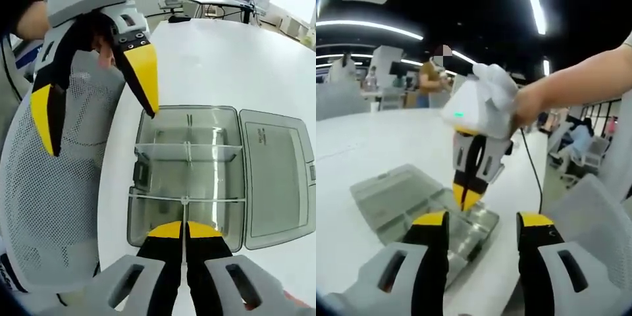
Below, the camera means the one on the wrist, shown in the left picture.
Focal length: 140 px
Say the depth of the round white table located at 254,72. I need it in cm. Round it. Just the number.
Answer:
20
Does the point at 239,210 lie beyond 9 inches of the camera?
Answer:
No
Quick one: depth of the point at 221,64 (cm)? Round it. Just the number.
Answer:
23
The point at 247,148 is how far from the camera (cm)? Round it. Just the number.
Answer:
14
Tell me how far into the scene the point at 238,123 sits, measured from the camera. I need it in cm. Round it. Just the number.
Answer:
14
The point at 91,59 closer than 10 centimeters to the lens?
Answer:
No
